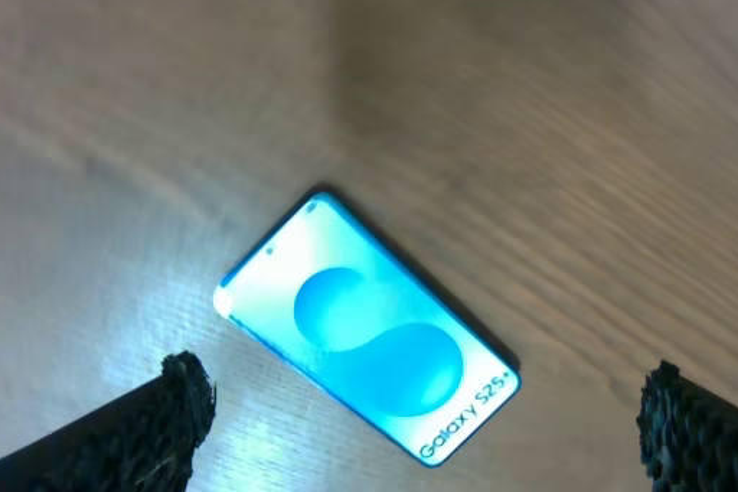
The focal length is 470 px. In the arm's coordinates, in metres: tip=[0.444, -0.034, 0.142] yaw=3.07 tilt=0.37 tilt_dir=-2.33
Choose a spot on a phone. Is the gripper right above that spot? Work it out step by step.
Phone: at (326, 295)
Where the gripper would land: (353, 251)
Error right in the picture ≈ -0.013 m
Error up in the picture ≈ -0.022 m
Picture right, in the arm's axes = (cos(yaw), sin(yaw)) = (cos(3.07), sin(3.07)) = (-0.997, 0.072)
Picture up, in the arm's axes = (-sin(yaw), cos(yaw)) = (-0.072, -0.997)
Move = error right × picture right + error up × picture up = -0.013 × (-0.997, 0.072) + (-0.022) × (-0.072, -0.997) = (0.015, 0.021) m
New position = tip + move = (0.444, -0.034) + (0.015, 0.021) = (0.459, -0.013) m
Distance to move = √(0.015² + 0.021²) = 0.026 m
Lined up (within 0.02 m)? 0.026 ≥ 0.02, so no
